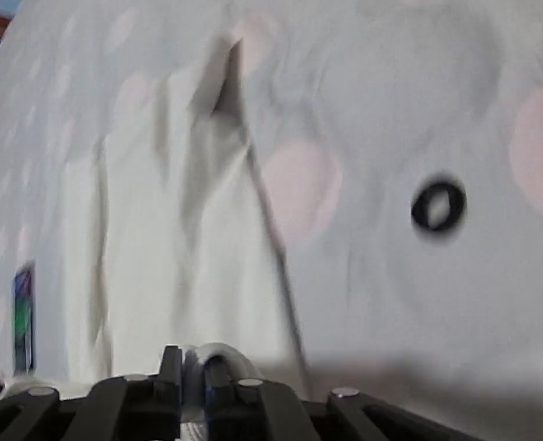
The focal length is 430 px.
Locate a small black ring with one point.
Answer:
(437, 207)

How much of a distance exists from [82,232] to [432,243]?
1.298 feet

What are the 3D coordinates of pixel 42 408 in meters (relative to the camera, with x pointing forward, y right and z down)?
(0.070, -0.044, 0.036)

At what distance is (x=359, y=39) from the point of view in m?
0.272

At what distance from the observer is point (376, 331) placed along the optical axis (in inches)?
8.98

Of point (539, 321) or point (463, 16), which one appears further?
point (463, 16)

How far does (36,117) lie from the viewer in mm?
723

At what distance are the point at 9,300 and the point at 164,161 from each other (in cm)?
49.2

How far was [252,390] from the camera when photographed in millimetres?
94

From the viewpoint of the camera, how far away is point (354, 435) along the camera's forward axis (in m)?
0.073

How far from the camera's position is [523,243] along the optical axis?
0.606 ft

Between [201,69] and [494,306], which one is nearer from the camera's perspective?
[494,306]

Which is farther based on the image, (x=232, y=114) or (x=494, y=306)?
(x=232, y=114)

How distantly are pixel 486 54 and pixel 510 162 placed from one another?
6.4cm

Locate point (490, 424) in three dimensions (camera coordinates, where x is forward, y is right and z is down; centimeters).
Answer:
(17.5, 11.1, 9.4)

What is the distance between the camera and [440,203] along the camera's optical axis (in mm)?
219

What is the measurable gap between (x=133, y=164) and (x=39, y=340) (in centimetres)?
30.5

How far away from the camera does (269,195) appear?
0.300m
